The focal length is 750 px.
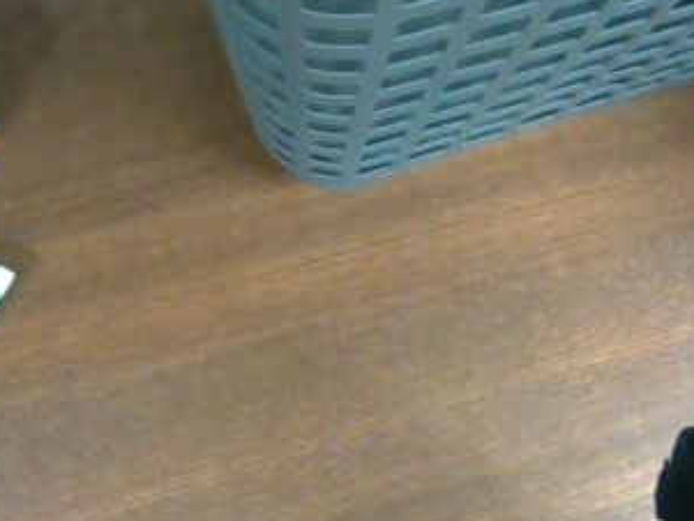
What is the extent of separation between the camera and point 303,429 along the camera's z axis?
0.436 metres

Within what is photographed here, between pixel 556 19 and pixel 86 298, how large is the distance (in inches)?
12.12

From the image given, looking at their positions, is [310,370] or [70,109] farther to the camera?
[70,109]

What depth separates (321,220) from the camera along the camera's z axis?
0.476 m

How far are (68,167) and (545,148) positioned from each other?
12.39 inches

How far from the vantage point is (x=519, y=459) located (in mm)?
439

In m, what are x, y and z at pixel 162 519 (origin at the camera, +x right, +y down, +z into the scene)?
(-0.102, 0.142, 0.415)

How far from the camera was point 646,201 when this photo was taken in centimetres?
49.5

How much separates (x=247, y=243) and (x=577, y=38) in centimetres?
22.7

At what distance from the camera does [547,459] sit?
44.1 centimetres

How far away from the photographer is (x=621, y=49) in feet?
1.274

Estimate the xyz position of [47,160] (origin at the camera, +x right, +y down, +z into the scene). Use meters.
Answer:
(-0.197, -0.066, 0.476)

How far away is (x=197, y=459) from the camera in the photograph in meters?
0.426

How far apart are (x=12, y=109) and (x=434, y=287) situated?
11.92 inches

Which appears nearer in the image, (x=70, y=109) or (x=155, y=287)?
(x=155, y=287)

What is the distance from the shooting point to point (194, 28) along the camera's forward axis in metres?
0.514

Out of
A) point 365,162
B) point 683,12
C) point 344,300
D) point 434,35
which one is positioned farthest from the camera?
point 344,300

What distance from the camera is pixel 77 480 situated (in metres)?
0.418

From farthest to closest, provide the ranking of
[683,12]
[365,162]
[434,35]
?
[365,162] > [683,12] > [434,35]

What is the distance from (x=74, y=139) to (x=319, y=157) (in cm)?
18.0

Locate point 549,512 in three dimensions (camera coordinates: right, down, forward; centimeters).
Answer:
(11.2, 13.9, 43.2)

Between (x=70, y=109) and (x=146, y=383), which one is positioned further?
(x=70, y=109)

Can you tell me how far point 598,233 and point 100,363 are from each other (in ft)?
1.045
